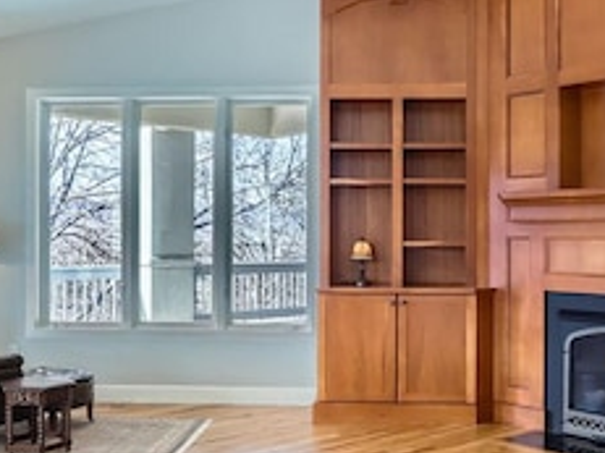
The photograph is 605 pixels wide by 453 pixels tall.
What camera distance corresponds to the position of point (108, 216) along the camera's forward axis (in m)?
6.50

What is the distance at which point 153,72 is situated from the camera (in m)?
6.49

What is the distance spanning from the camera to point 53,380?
16.3ft

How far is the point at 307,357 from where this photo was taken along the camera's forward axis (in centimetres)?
628

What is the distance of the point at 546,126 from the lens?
5.32m

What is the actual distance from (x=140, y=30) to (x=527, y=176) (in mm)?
3243

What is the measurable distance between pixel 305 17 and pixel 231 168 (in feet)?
4.31

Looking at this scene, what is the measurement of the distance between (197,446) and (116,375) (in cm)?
167

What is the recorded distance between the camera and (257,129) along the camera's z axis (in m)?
6.42

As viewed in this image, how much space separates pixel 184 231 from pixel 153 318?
73cm

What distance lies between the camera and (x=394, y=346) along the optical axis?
18.6 ft

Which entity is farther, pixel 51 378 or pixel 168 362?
pixel 168 362

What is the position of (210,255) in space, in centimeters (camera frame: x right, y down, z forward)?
(-71, 23, 640)

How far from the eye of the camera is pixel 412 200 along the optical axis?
6.07 m

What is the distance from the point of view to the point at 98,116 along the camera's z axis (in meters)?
6.55

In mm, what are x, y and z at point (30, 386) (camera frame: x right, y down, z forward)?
(-1596, 945, 4835)

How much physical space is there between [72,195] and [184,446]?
247cm

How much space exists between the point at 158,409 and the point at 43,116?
2.49m

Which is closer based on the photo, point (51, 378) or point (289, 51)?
point (51, 378)

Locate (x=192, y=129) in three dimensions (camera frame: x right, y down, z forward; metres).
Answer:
(-0.86, -0.76, 6.46)
